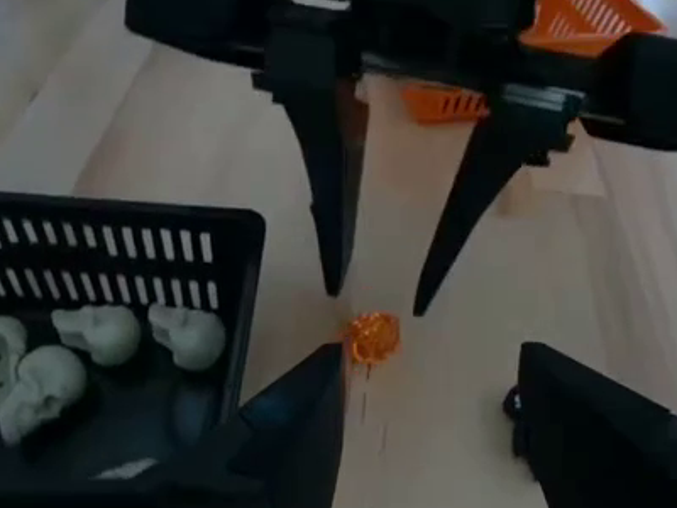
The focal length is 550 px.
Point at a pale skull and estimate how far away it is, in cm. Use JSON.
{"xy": [51, 386], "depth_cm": 18.5}
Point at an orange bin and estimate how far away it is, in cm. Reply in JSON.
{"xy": [584, 16], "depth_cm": 36.0}
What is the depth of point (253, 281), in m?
0.18
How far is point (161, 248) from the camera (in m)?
0.20
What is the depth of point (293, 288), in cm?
24.1
